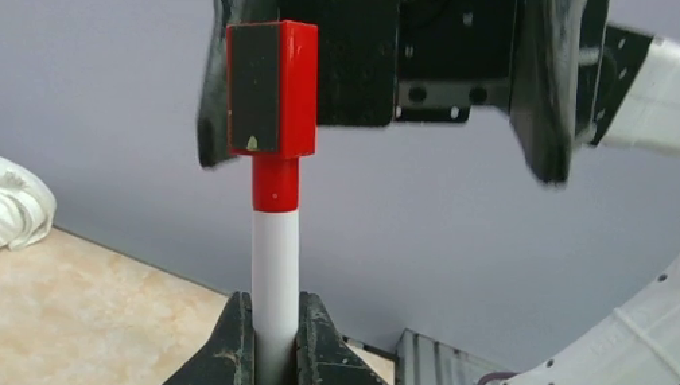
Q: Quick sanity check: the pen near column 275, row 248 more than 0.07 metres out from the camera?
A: Yep.
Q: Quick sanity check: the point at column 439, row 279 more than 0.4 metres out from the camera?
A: Yep.
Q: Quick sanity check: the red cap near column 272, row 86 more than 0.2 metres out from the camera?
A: Nope.
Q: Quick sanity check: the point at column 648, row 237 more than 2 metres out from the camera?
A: Nope.
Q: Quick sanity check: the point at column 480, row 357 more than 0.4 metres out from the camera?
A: Yep.
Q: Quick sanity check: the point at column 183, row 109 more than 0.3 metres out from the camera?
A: Yep.
